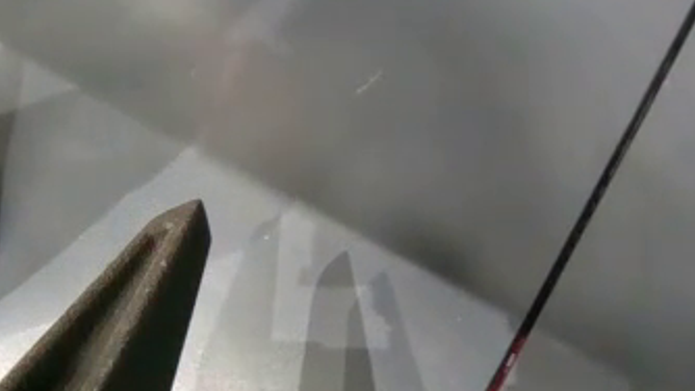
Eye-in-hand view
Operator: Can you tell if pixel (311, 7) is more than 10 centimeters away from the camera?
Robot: yep
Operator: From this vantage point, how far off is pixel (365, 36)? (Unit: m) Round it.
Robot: About 0.25 meters.
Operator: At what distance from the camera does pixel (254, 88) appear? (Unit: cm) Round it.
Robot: 24 centimeters.
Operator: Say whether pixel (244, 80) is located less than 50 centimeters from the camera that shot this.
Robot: yep
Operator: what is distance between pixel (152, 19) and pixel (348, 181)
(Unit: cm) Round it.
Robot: Close to 10 centimeters.
